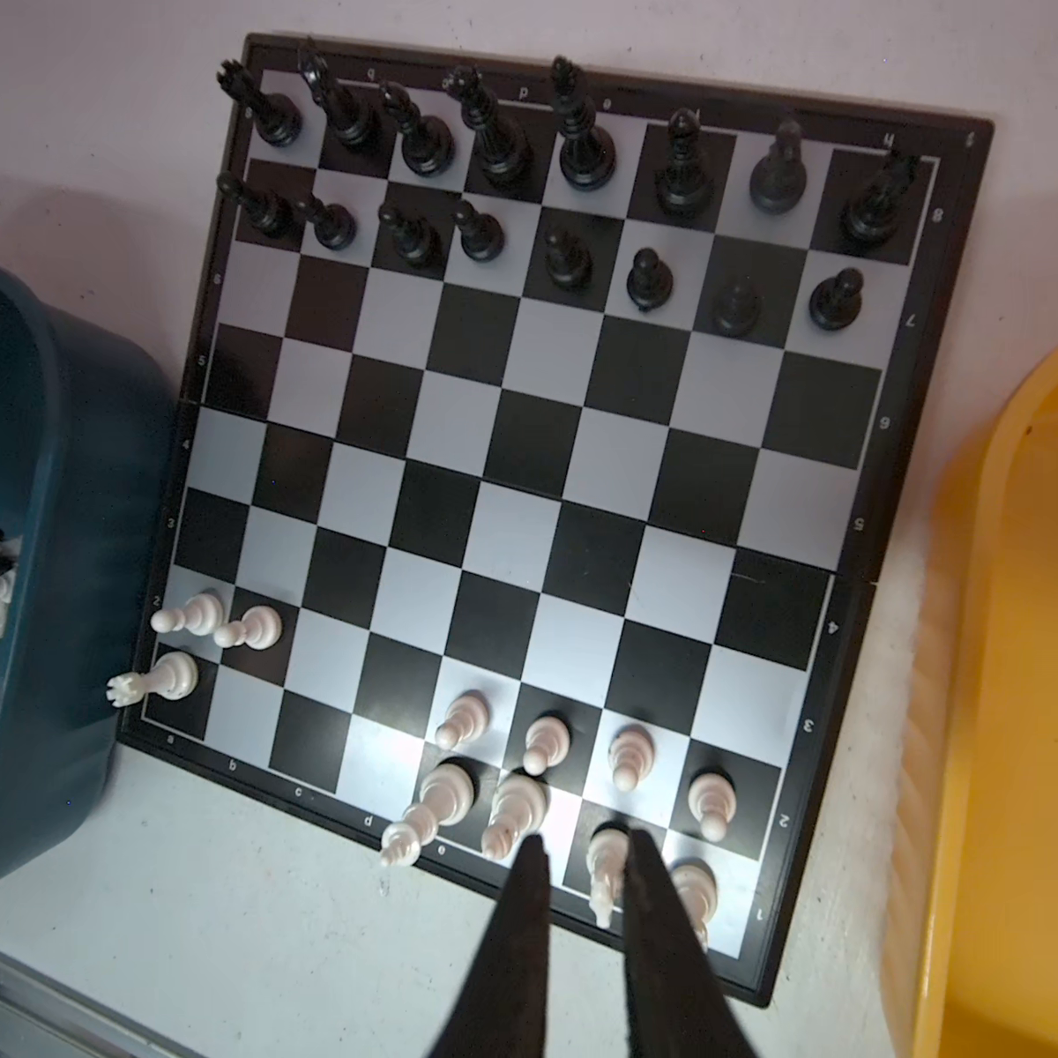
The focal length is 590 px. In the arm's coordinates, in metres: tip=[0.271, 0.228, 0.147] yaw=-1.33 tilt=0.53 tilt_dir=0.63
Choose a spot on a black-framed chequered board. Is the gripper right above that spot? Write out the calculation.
Black-framed chequered board: pixel (525, 459)
Spot straight below the gripper: (644, 686)
Error right in the picture ≈ -0.043 m
Error up in the picture ≈ 0.075 m
Picture right, in the arm's axes = (cos(yaw), sin(yaw)) = (cos(-1.33), sin(-1.33)) = (0.238, -0.971)
Picture up, in the arm's axes = (-sin(yaw), cos(yaw)) = (0.971, 0.238)
Move = error right × picture right + error up × picture up = -0.043 × (0.238, -0.971) + 0.075 × (0.971, 0.238) = (0.063, 0.060) m
Goal = tip + move = (0.271, 0.228) + (0.063, 0.060) = (0.334, 0.288) m
Distance to move = √(0.063² + 0.060²) = 0.087 m
Lined up (within 0.02 m)? 0.087 ≥ 0.02, so no
